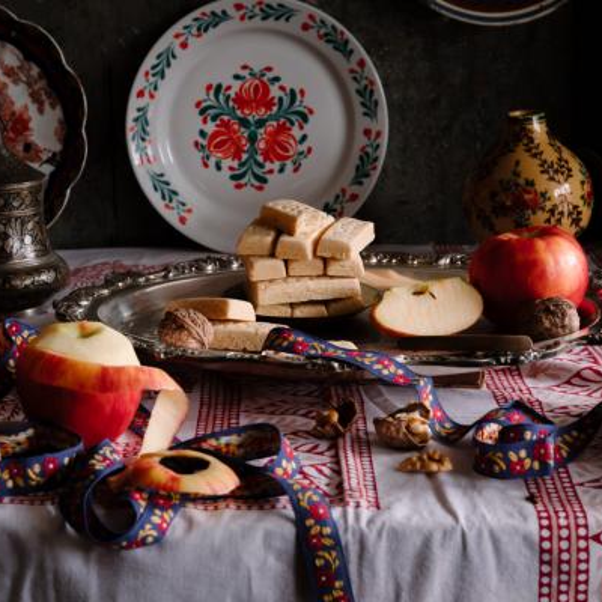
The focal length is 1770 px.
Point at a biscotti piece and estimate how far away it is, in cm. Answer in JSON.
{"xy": [301, 289], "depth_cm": 118.6}
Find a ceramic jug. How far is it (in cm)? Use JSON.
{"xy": [527, 181], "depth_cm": 131.7}
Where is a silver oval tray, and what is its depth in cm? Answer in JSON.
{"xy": [226, 279], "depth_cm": 127.9}
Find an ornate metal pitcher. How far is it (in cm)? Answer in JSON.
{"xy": [2, 229], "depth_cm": 123.6}
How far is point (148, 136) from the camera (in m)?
1.51
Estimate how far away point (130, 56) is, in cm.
152.1
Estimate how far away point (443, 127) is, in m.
1.52
